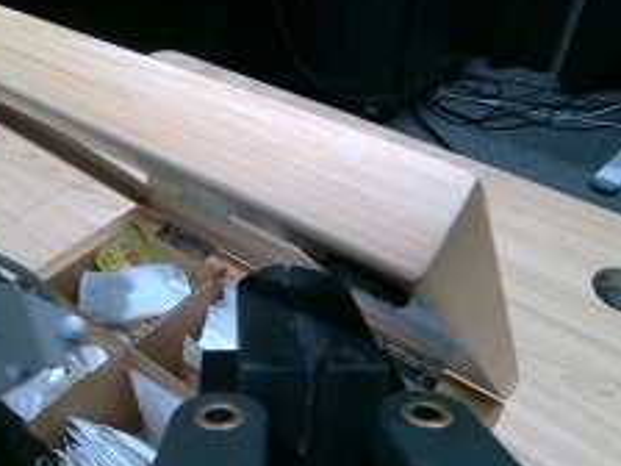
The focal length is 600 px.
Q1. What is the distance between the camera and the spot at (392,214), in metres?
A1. 0.065 metres

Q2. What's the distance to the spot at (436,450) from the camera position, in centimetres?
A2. 6.4 centimetres

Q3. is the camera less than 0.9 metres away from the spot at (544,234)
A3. Yep

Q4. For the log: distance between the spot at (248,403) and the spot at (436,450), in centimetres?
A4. 2.2 centimetres

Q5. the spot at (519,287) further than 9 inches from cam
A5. Yep

